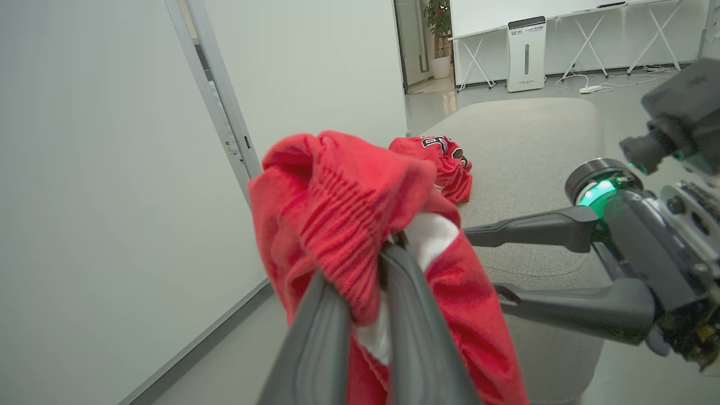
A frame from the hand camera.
The range from the camera to pixel (x=602, y=42) is 275cm.
In camera coordinates, pixel (x=424, y=120) has a depth of 288cm.
The actual distance between pixel (x=208, y=140) and pixel (x=344, y=23) is close to 71cm.
Pixel (x=620, y=289) sits 12cm from the camera.
The camera depth at pixel (x=344, y=23) is 104cm.
Looking through the camera, pixel (x=514, y=146) is about 64cm away.
